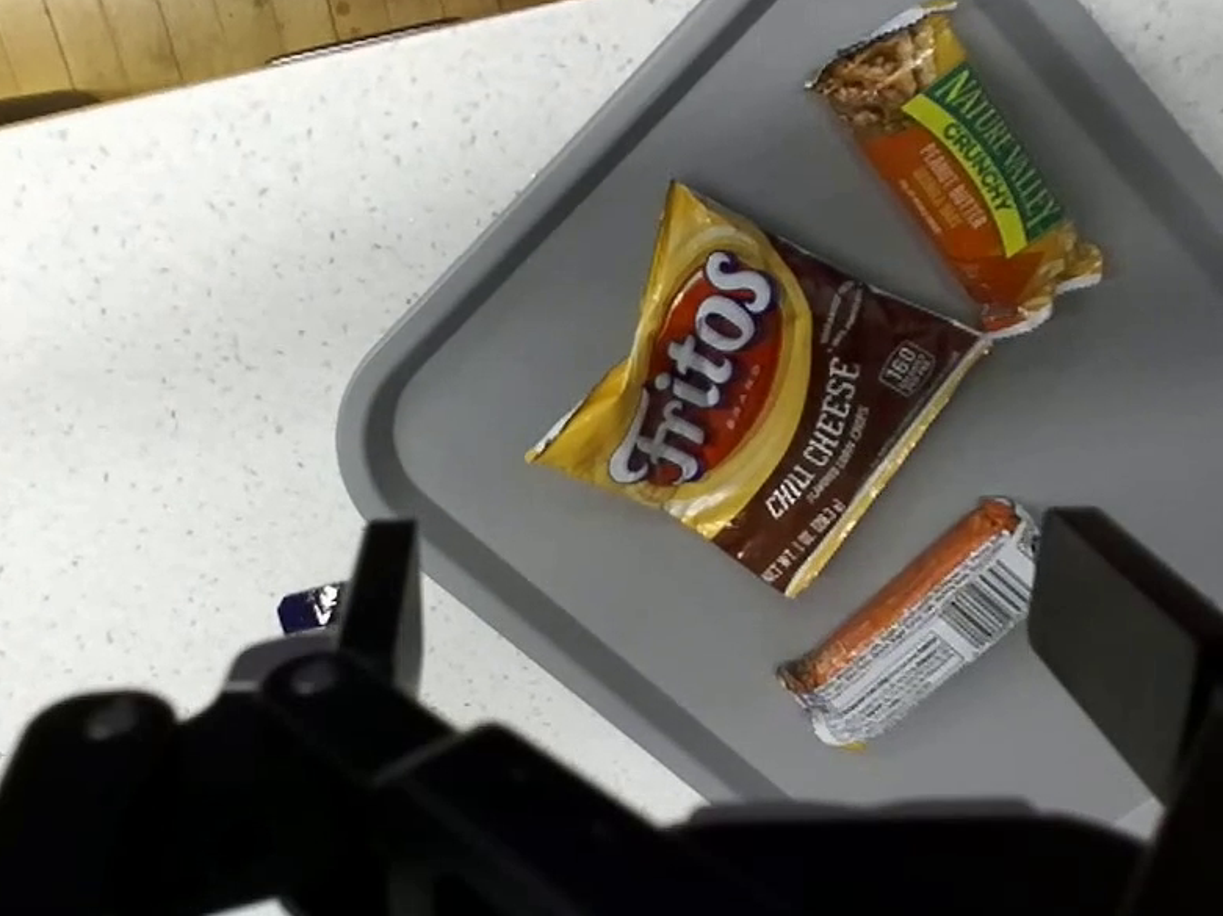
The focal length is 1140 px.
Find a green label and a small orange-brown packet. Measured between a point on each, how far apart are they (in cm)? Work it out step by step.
Green label: pixel (951, 108), depth ≈ 37.4 cm
Small orange-brown packet: pixel (951, 602), depth ≈ 44.4 cm
Gap in the image plane ≈ 17.4 cm
Depth gap = 44.4 − 37.4 = 7.0 cm
Straight-line distance = √(gap in the image plane² + depth gap²) = √(17.4² + 7.0²) = 18.8 cm
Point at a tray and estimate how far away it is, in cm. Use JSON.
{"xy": [1195, 409], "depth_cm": 44.2}
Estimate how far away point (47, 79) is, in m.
1.245
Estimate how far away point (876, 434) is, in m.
0.421
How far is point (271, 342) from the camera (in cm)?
43.6
